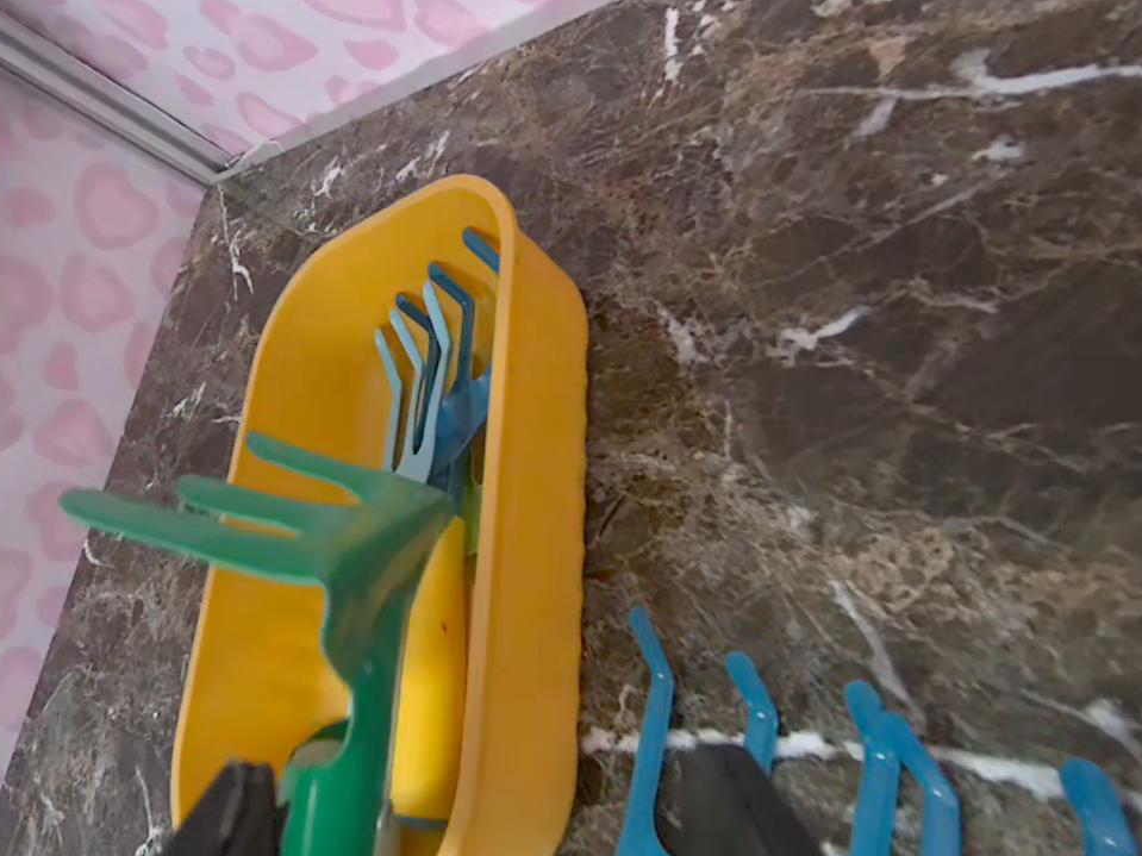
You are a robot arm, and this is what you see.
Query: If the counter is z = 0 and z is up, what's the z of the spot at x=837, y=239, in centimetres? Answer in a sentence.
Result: It's 0.0 centimeters up.
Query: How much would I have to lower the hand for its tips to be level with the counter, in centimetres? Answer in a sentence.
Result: I'd estimate 15.8 centimeters.
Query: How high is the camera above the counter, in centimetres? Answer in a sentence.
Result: It's 23.9 centimeters up.
